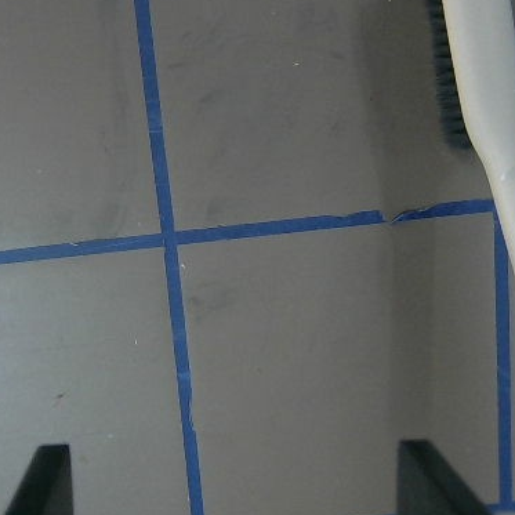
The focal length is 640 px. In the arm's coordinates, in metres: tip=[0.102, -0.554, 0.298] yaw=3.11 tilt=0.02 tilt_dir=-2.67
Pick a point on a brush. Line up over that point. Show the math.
Brush: pixel (481, 101)
Where the gripper would land: (198, 276)
Offset right in the image ≈ 0.174 m
Offset up in the image ≈ 0.113 m
Image right, in the arm's axes = (cos(yaw), sin(yaw)) = (cos(3.11), sin(3.11)) = (-1.000, 0.032)
Image up, in the arm's axes = (-sin(yaw), cos(yaw)) = (-0.032, -1.000)
Move = offset right × image right + offset up × image up = 0.174 × (-1.000, 0.032) + 0.113 × (-0.032, -1.000) = (-0.178, -0.107) m
New position = tip + move = (0.102, -0.554) + (-0.178, -0.107) = (-0.076, -0.661) m
Length of the move = √((-0.178)² + (-0.107)²) = 0.208 m
Lined up before moving (within 0.02 m)? 0.208 ≥ 0.02, so no
